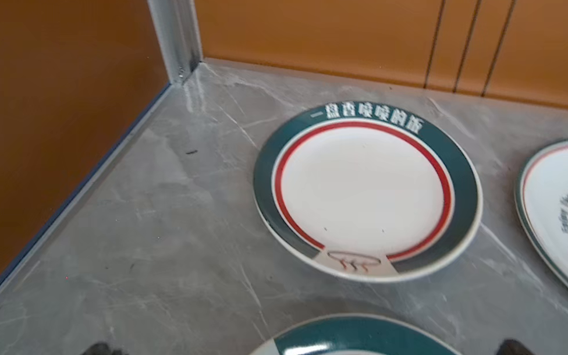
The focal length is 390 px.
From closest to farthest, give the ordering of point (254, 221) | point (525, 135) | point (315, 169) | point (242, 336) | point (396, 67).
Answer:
point (242, 336) → point (254, 221) → point (315, 169) → point (525, 135) → point (396, 67)

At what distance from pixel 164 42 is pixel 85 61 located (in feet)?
0.453

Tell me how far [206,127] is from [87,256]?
0.546 ft

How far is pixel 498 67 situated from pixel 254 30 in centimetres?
31.6

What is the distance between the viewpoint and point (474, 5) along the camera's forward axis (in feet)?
1.363

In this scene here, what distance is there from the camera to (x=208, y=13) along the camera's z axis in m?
0.524

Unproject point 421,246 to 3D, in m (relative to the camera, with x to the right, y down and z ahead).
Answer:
(0.111, 0.050, 0.312)

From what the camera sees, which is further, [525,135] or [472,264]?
[525,135]

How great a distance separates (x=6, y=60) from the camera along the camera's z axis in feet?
1.031

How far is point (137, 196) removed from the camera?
37.6cm

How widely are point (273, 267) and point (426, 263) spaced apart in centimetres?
11.8

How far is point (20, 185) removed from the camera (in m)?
0.342

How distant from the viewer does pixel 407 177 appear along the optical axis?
367 millimetres

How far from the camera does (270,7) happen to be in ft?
1.610

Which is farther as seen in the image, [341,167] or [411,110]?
[411,110]

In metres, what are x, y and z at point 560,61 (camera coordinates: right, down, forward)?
(0.324, -0.127, 0.428)

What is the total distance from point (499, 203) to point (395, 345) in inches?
6.81

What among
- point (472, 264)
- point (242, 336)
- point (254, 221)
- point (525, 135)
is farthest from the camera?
point (525, 135)

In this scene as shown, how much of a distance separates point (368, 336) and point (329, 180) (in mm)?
143

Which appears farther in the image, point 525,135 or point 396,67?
point 396,67

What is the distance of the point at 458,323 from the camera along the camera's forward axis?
28.3 centimetres

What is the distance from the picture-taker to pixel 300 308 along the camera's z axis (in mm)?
299

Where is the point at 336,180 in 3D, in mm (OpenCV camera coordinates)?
(51, 1, 371)
